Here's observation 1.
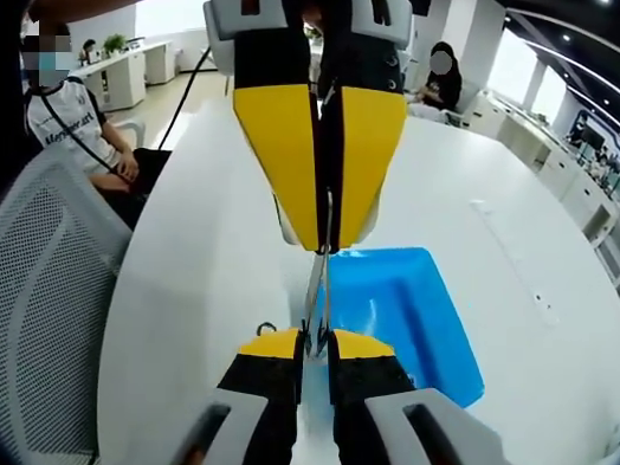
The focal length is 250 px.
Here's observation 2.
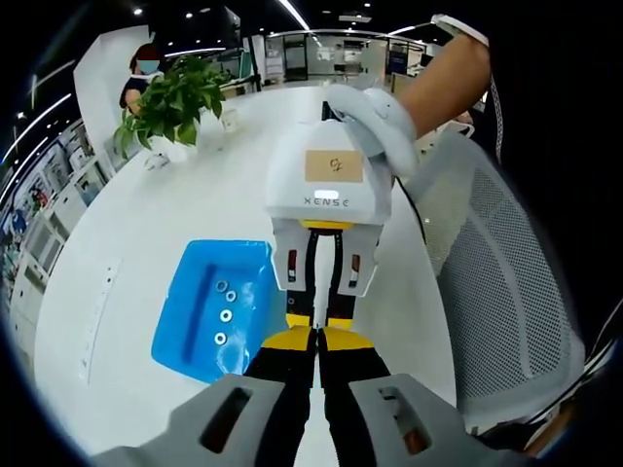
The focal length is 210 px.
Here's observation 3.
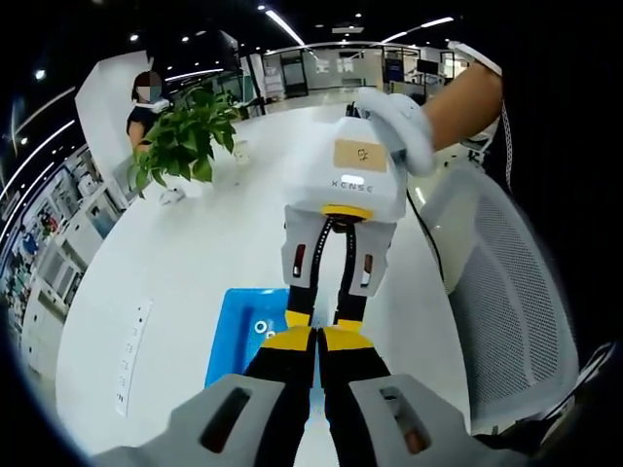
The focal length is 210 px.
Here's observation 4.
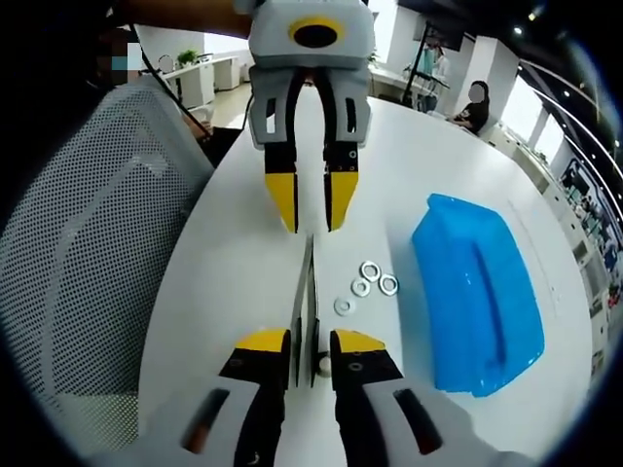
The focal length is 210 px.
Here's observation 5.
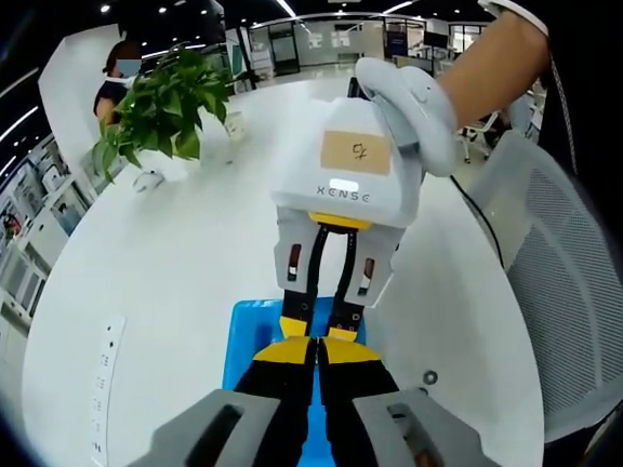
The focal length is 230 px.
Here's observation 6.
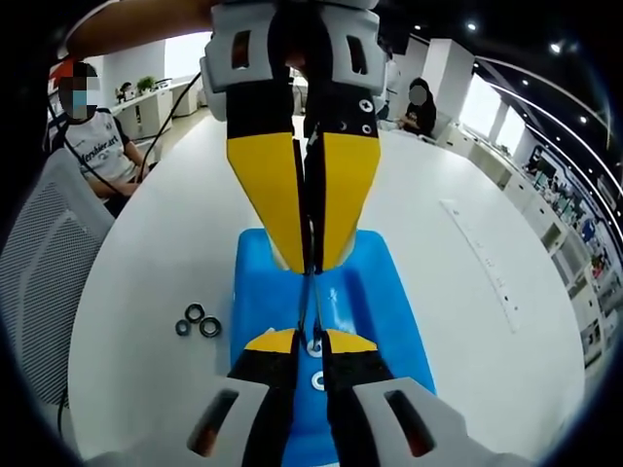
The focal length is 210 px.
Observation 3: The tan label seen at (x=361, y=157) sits 0.09m from the camera.
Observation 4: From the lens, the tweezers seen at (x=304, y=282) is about 0.15m away.
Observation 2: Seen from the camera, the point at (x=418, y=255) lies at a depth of 0.28m.
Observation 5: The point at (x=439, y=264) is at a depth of 0.26m.
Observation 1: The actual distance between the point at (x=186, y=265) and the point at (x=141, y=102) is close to 3.44m.
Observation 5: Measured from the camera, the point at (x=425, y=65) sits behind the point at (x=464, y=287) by 3.15m.
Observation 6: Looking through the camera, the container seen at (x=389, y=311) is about 0.15m away.
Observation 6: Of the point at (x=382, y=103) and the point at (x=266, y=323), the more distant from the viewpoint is the point at (x=266, y=323).
